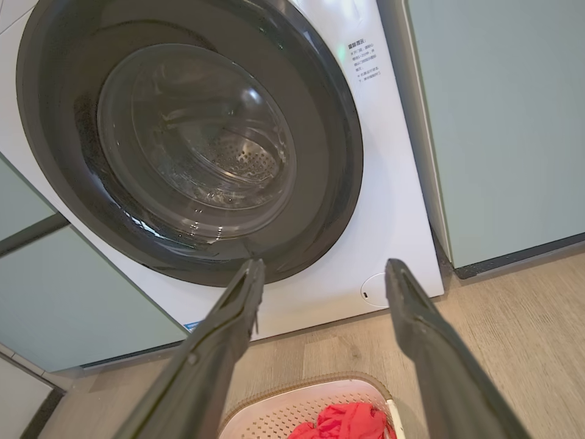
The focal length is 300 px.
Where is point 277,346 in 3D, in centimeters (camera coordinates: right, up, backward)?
(-3.7, -31.7, -75.8)

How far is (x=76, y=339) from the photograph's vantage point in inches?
33.42

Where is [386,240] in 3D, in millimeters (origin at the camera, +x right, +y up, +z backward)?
(174, -39, -549)

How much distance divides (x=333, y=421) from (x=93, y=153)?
570 millimetres

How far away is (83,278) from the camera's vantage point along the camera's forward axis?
0.69 m

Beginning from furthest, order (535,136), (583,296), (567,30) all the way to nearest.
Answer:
(583,296)
(535,136)
(567,30)

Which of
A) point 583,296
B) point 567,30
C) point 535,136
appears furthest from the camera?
point 583,296

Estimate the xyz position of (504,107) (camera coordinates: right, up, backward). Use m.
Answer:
(0.316, 0.168, -0.416)

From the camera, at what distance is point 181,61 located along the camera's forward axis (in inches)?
16.24

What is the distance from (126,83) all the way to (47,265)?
0.47 m

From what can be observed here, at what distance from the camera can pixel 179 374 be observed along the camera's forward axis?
70 mm

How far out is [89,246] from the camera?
0.63 meters

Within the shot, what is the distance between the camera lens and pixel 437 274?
23.47 inches

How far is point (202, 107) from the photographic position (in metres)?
0.46

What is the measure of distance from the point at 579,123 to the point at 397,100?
301 millimetres

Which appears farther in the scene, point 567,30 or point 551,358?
point 551,358

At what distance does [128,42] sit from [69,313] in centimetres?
68.7

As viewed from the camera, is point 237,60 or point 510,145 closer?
point 237,60

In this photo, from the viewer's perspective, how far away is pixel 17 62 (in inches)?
16.08

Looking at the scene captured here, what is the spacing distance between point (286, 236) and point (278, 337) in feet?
1.21

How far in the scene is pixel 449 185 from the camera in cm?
49.4

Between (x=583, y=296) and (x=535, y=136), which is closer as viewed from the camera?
(x=535, y=136)

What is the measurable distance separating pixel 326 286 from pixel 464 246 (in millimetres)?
288
